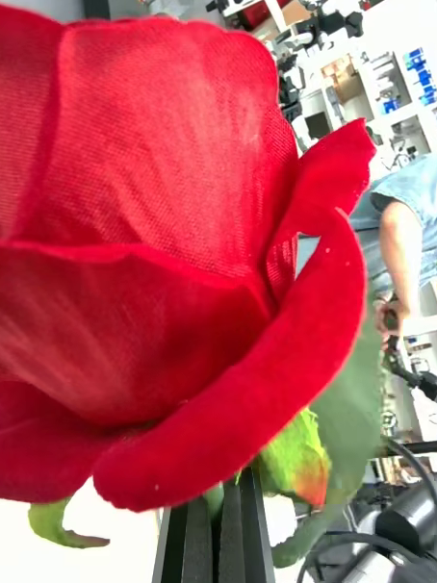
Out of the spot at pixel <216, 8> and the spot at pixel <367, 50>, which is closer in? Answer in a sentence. The spot at pixel <216, 8> is the nearer one.
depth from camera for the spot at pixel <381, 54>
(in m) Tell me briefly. Roughly 5.51 m from the viewpoint.
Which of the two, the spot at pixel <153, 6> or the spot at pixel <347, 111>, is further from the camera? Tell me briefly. the spot at pixel <347, 111>
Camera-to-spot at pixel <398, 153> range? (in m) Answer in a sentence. I'd estimate 5.44 m.
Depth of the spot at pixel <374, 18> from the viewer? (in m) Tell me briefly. Looks like 5.58 m.
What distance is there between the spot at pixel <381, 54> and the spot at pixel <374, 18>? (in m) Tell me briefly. Around 0.59 m, point to point.
